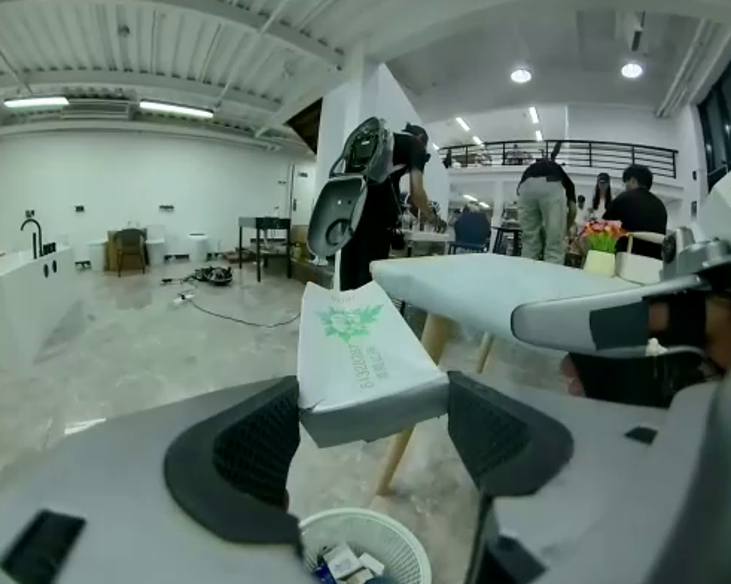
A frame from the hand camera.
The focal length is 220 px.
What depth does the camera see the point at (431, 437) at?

approximately 0.83 metres

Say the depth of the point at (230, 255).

approximately 4.06 metres

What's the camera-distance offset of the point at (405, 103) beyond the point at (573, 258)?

approximately 1.68 metres

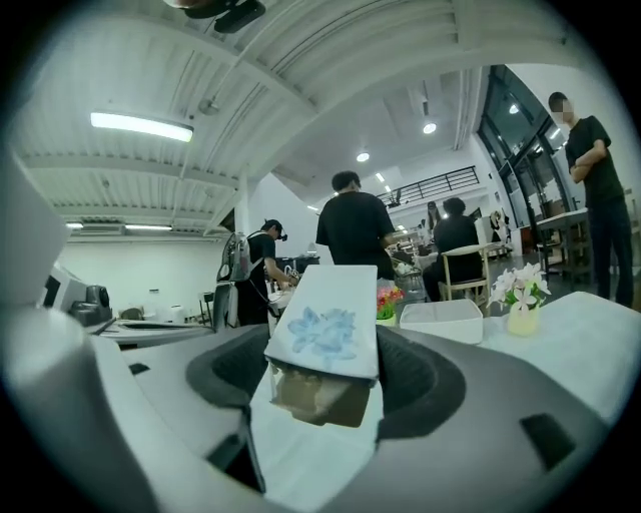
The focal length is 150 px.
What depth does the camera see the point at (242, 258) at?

approximately 1.13 metres

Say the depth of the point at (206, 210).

approximately 3.27 metres

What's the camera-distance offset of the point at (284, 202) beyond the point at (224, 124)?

approximately 2.61 metres

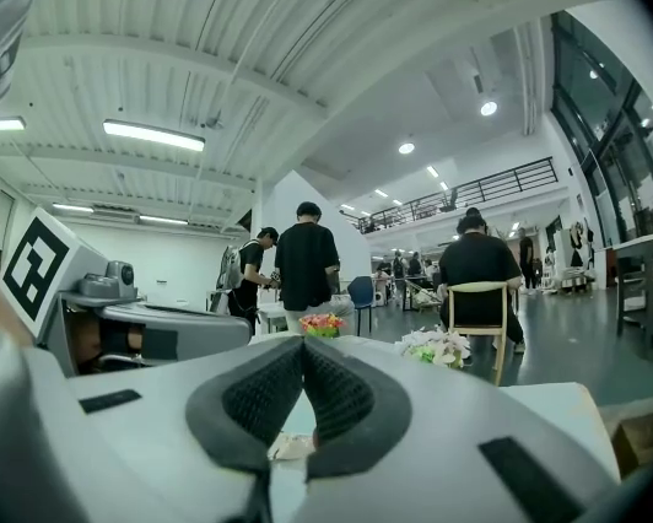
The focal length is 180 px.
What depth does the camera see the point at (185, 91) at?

approximately 1.05 metres

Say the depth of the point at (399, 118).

approximately 4.56 metres

